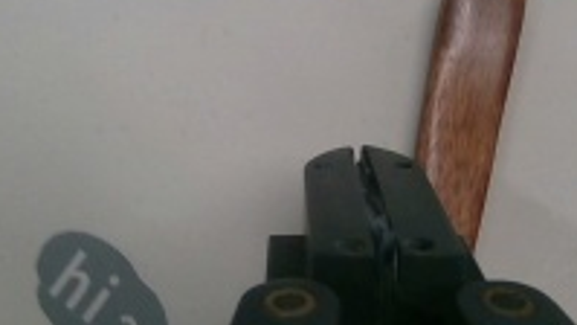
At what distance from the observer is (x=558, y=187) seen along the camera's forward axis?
4.76 inches

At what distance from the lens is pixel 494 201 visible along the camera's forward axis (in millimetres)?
122

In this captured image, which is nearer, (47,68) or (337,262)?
(337,262)

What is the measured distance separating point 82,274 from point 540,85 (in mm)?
100

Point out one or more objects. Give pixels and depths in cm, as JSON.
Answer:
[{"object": "wooden spoon handle", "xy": [471, 94], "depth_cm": 12.6}]

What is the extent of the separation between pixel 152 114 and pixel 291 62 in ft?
0.104

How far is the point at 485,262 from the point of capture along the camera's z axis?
0.389 ft

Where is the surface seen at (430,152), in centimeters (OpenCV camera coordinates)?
(2.8, -0.2, 12.5)

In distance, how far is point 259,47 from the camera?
137 mm

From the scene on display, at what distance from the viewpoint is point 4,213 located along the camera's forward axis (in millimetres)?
133

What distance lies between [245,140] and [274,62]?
1.8cm

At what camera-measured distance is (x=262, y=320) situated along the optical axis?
0.223 feet

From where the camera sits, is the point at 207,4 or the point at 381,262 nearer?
the point at 381,262

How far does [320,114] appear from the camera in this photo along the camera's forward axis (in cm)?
13.1

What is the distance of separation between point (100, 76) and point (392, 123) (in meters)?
0.064

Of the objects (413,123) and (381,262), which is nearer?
(381,262)

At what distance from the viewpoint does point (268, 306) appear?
71 millimetres

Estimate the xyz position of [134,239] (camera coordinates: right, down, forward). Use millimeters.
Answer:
(-31, 15, 128)
